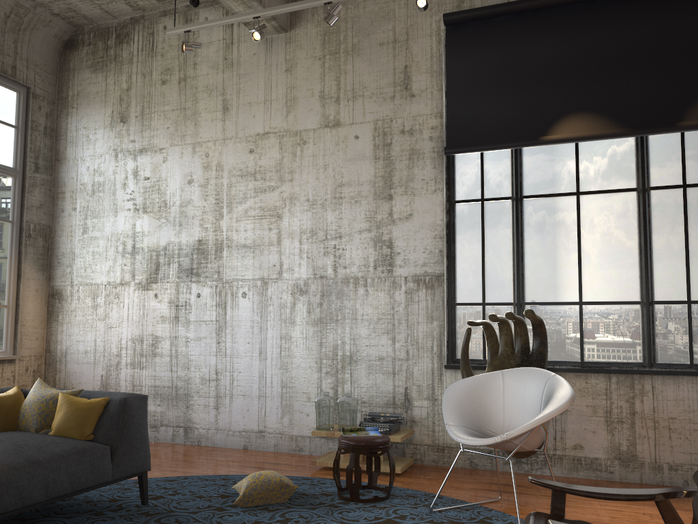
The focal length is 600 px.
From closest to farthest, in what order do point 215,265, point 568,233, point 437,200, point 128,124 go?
point 568,233 < point 437,200 < point 215,265 < point 128,124

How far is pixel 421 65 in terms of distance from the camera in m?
6.25

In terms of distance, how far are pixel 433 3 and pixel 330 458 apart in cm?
471

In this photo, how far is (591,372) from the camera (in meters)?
5.40

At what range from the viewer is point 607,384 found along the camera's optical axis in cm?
540

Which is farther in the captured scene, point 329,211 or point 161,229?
point 161,229

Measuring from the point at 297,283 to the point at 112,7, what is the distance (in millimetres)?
4254

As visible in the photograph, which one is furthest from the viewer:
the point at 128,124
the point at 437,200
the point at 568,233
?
the point at 128,124

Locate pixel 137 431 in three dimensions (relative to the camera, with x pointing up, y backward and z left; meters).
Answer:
(-1.07, -4.33, 1.52)

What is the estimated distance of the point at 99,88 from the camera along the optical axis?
25.5 ft

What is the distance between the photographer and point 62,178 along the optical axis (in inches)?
310

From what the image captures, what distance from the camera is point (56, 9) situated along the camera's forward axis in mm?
7538

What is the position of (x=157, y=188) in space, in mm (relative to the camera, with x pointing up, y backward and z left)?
(1125, -7327, 2327)

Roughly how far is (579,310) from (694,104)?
6.72ft

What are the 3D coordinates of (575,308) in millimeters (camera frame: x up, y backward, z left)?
(-247, -5638, -2115)

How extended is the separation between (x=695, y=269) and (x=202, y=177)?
5.22 m

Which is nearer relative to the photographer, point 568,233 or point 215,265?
point 568,233

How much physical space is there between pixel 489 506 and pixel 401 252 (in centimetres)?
263

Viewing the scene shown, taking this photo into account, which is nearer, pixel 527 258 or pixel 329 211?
pixel 527 258

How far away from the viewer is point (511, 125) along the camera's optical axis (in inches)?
231

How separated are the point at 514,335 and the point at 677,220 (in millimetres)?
1763

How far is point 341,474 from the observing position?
5485 mm

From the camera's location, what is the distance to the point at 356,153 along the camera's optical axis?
643 cm
